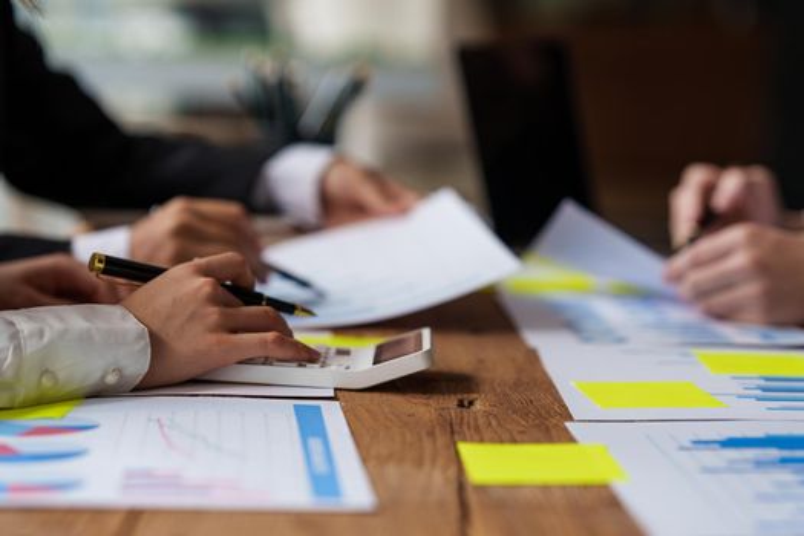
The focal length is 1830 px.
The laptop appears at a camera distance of 175 cm.
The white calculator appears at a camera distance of 116 cm.
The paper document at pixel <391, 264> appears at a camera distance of 147 cm.
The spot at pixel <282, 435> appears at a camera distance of 104 cm.
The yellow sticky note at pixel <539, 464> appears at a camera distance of 102 cm.
